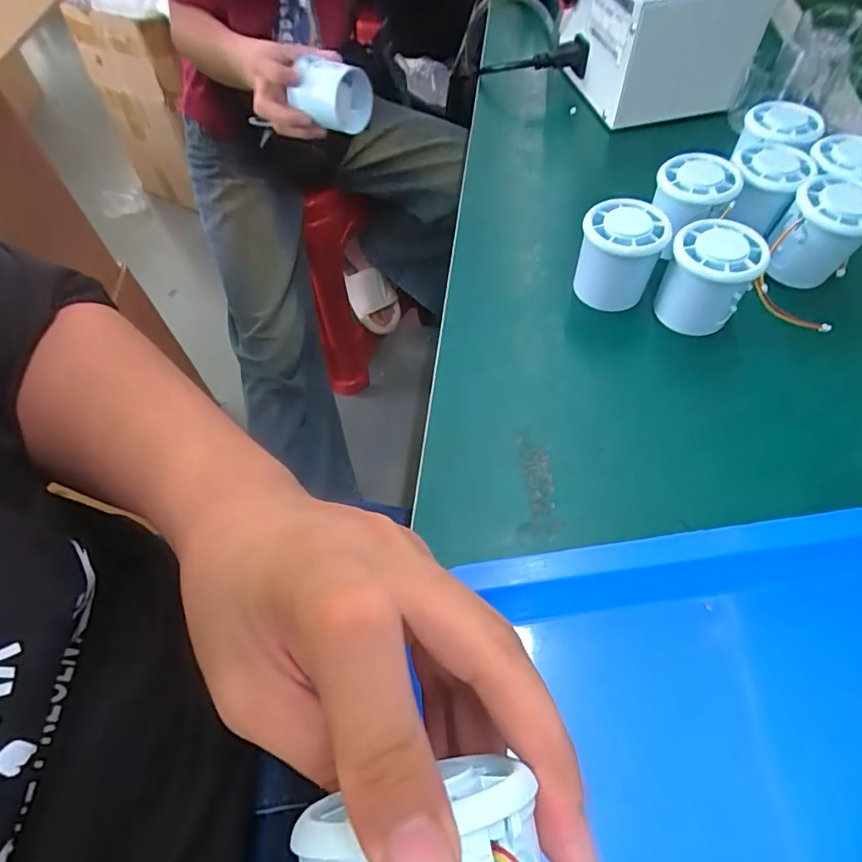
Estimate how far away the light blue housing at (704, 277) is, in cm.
35.3
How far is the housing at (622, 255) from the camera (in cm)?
37.2
